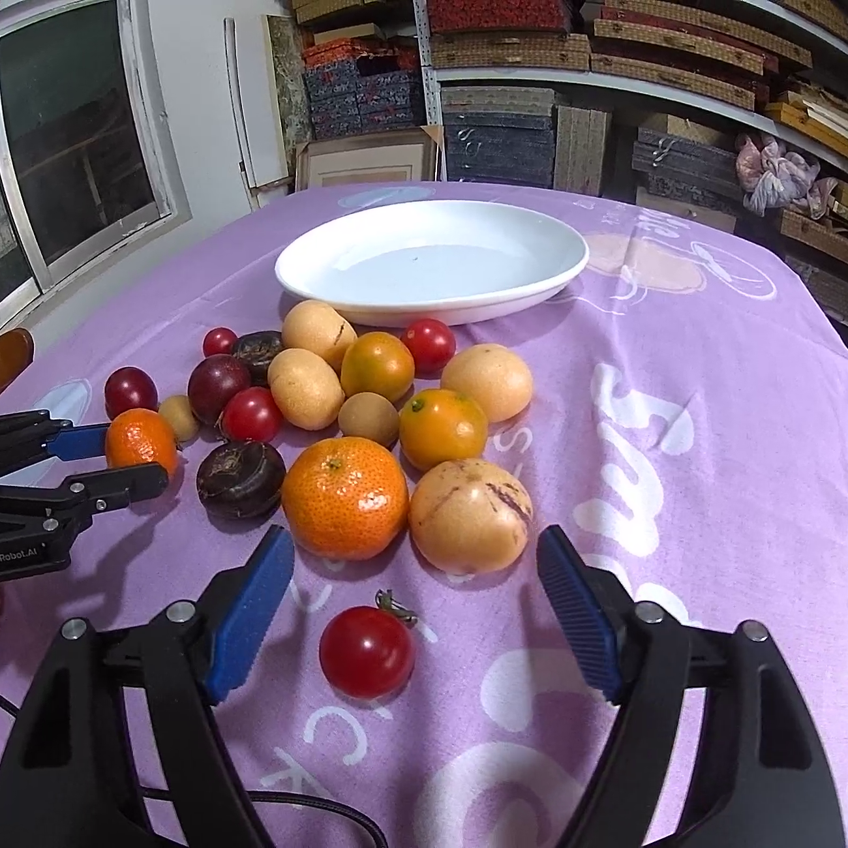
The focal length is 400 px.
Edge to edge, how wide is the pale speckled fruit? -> approximately 0.045 m
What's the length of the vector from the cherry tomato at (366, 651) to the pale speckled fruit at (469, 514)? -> approximately 0.056 m
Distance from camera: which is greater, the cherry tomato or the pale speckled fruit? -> the pale speckled fruit
